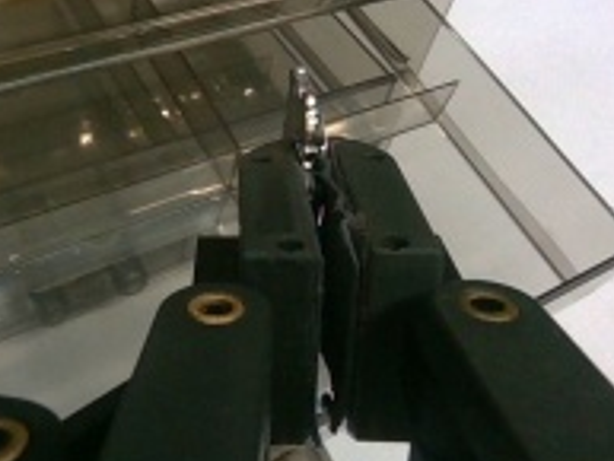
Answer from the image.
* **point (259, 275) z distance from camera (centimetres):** 8.0
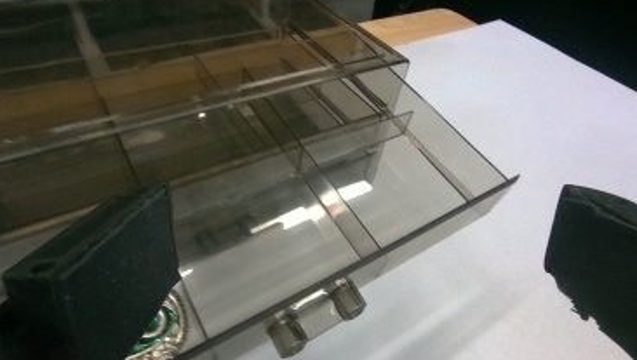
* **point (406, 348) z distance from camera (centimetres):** 20.9
